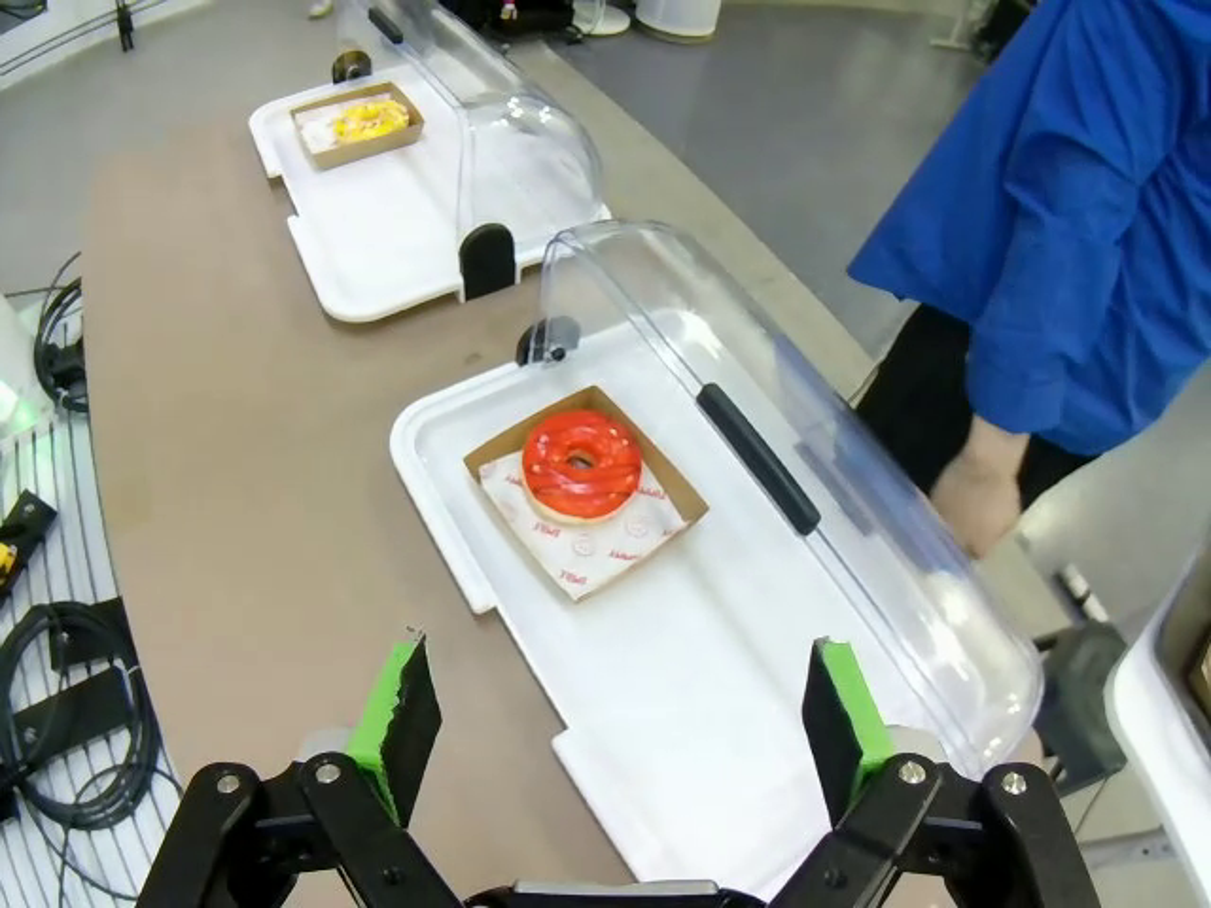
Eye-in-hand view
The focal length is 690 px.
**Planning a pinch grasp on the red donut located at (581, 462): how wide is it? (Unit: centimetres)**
Approximately 8.8 cm.

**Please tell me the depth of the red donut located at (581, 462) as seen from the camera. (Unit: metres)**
Approximately 0.519 m.

